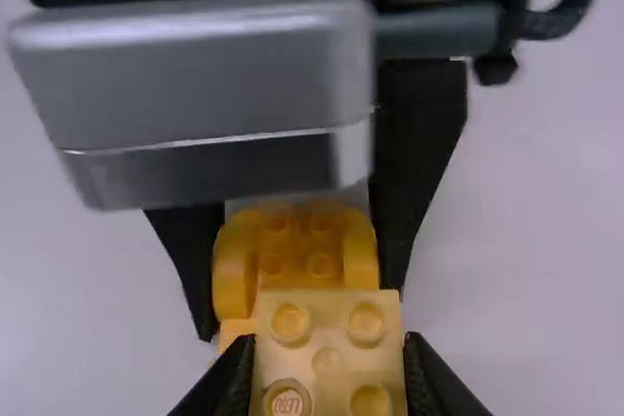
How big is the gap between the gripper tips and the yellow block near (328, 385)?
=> 1.1 cm.
